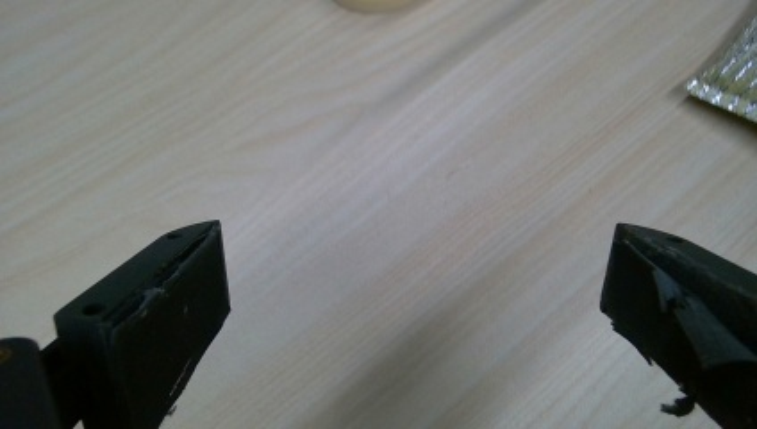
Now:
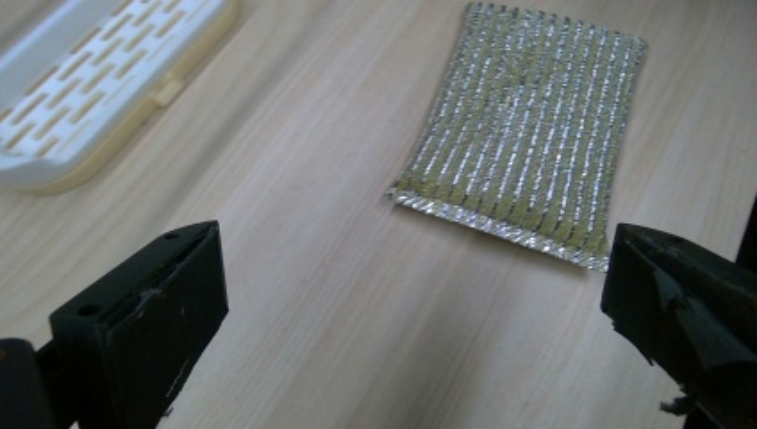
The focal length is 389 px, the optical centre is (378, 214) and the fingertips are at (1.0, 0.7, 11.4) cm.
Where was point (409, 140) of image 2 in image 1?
[719, 40]
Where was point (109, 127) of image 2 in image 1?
out of view
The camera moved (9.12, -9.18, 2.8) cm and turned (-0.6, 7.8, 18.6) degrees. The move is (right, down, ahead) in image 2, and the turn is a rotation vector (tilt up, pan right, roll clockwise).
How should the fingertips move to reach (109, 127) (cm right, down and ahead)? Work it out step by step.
Same point in image 1: out of view, so can't triangulate
Depth ≈ 19.2 cm
Right of the camera = (x − centre x) × depth ÷ focal length = (109 − 378) × 19.2 ÷ 389 = -13.3 cm
Down from the camera = (y − centre y) × depth ÷ focal length = (127 − 214) × 19.2 ÷ 389 = -4.3 cm
From the fingertips = (right, down, depth) − fingertips = (-13.3, -4.3, 19.2) − (1.0, 0.7, 11.4) = (-14.3, -5.0, 7.8) cm
Between the fingers? no
